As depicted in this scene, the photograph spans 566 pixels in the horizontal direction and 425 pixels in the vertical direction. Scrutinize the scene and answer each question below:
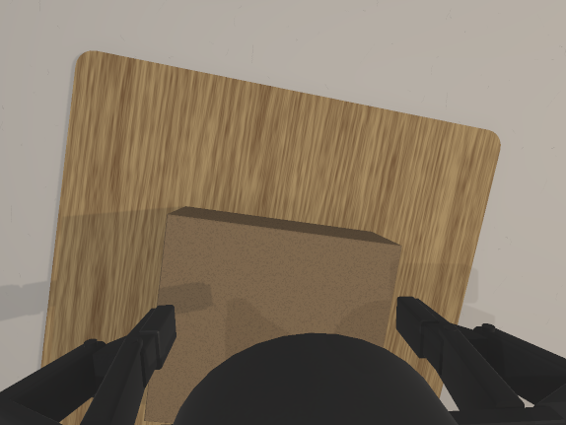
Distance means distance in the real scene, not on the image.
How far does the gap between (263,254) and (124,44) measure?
20.3 centimetres

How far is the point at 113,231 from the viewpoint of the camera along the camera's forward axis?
0.298 meters

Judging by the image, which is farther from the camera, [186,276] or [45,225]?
[45,225]

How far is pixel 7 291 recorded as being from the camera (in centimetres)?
29.9

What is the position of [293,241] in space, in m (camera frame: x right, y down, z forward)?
(0.007, 0.020, 0.243)

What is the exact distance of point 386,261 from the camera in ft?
0.817

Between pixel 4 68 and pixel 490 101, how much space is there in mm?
401

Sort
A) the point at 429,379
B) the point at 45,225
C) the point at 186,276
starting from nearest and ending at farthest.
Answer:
the point at 186,276 < the point at 45,225 < the point at 429,379

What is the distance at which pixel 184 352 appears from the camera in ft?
0.801

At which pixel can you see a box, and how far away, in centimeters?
(262,291), 24.4 centimeters

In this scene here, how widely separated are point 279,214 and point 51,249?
0.194m

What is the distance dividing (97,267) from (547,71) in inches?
16.55

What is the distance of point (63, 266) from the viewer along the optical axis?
0.976ft

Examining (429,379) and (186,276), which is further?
(429,379)

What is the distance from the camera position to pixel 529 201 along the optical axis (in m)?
0.327

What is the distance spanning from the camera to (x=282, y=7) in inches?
11.58

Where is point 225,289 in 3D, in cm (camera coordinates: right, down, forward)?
(-3.9, 5.2, 24.2)

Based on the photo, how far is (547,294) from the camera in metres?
0.337
